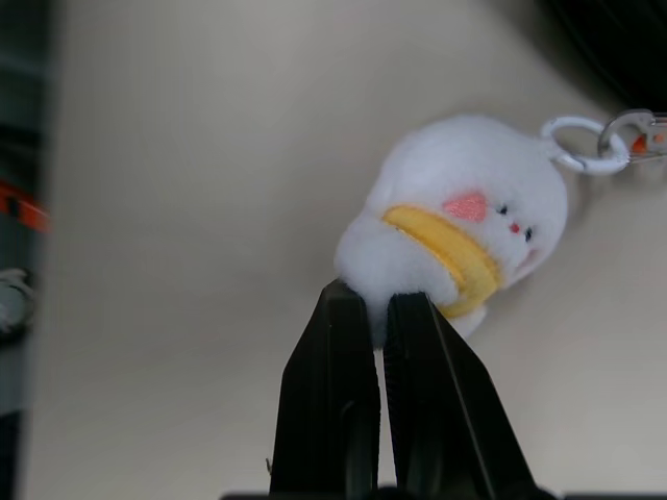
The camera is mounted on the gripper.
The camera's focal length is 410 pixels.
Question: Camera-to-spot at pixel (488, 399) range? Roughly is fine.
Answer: Its depth is about 6 cm.

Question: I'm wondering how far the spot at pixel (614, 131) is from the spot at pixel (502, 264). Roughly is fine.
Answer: roughly 6 cm

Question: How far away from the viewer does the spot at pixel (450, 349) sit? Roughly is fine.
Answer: About 7 cm.

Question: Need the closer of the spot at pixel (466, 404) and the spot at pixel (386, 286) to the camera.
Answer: Looks like the spot at pixel (466, 404).

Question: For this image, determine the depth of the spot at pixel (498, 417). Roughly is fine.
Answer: Somewhere near 6 cm.

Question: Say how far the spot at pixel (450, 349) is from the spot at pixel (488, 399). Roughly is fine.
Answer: Looks like 1 cm.

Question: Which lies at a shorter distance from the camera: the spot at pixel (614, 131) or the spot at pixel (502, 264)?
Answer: The nearer one is the spot at pixel (502, 264).

